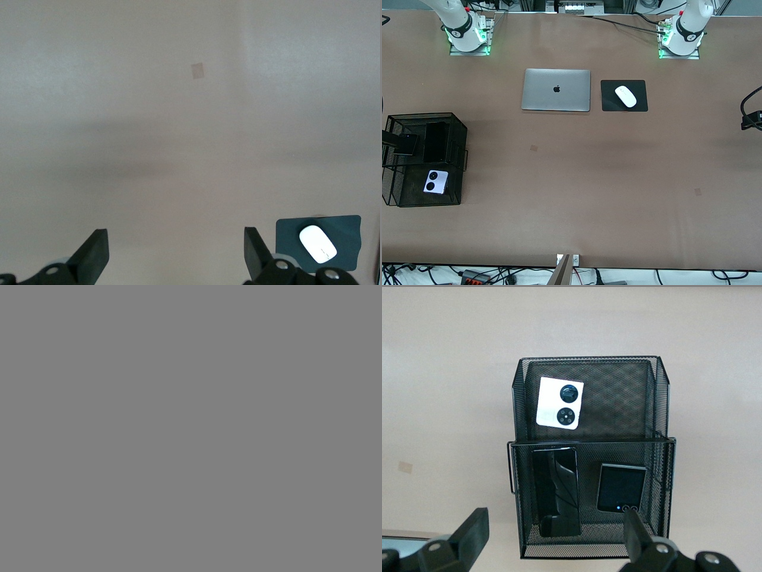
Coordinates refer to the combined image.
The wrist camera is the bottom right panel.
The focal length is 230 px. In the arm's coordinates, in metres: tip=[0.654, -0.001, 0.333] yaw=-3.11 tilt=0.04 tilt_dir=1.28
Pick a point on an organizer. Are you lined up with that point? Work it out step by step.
Organizer: pixel (589, 442)
Spot straight below the gripper: (567, 446)
Offset right in the picture ≈ 0.033 m
Offset up in the picture ≈ 0.013 m
Picture right, in the arm's axes = (cos(yaw), sin(yaw)) = (cos(-3.11), sin(-3.11)) = (-1.000, -0.032)
Picture up, in the arm's axes = (-sin(yaw), cos(yaw)) = (0.032, -1.000)
Move = offset right × picture right + offset up × picture up = 0.033 × (-1.000, -0.032) + 0.013 × (0.032, -1.000) = (-0.033, -0.014) m
New position = tip + move = (0.654, -0.001) + (-0.033, -0.014) = (0.621, -0.015) m
Length of the move = √((-0.033)² + (-0.014)²) = 0.036 m
Lined up (within 0.02 m)? 0.036 ≥ 0.02, so no
